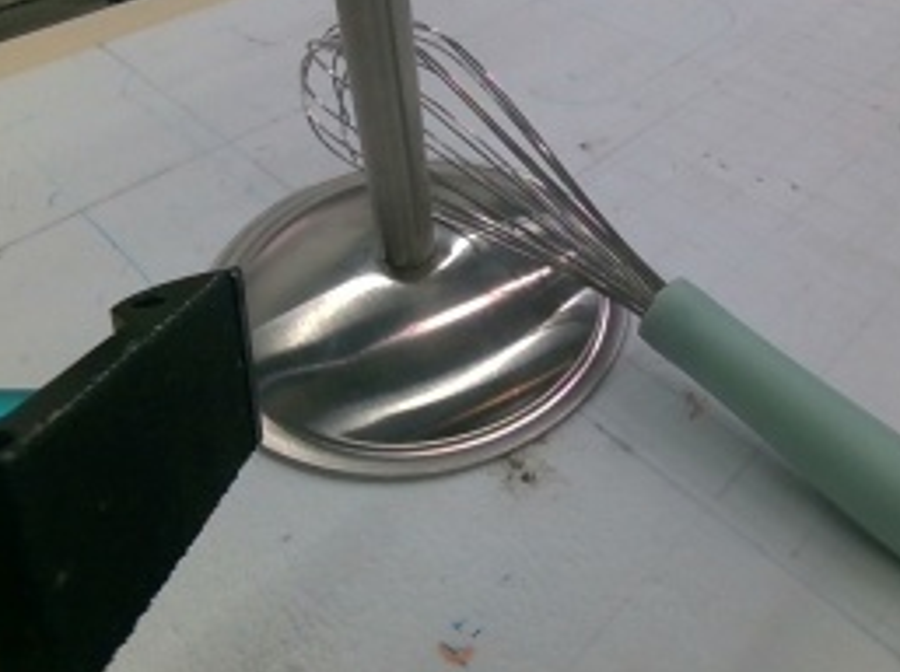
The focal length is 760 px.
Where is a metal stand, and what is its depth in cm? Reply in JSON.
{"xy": [435, 344], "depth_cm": 24.3}
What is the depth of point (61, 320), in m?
0.26
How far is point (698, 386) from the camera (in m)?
0.22
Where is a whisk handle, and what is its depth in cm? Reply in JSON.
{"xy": [880, 477], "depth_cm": 19.2}
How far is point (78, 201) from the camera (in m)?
0.31
